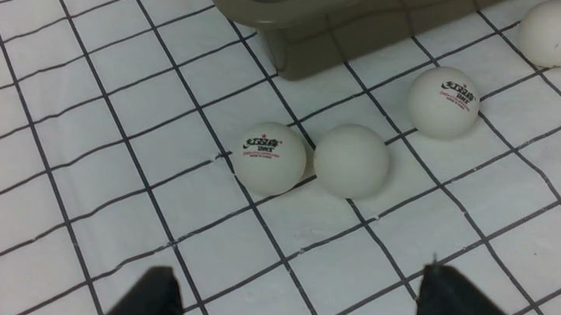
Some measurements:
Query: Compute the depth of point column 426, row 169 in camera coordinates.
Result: 0.387 metres
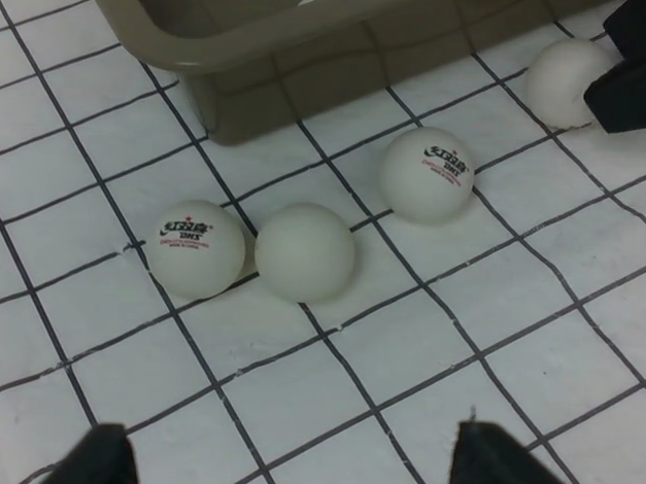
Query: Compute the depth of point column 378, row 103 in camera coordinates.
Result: 0.443 metres
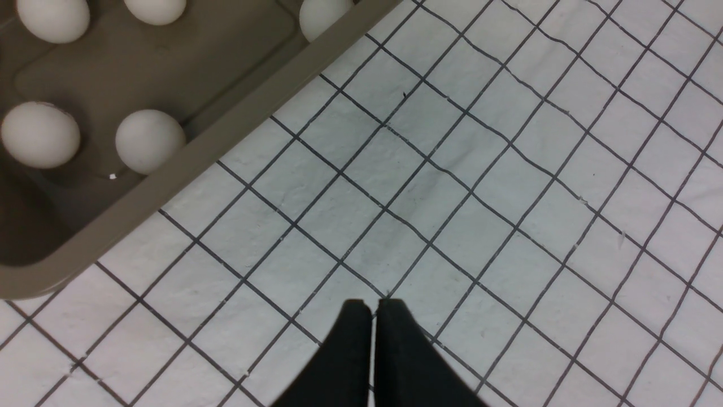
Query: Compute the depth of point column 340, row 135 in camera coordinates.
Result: 0.353 metres
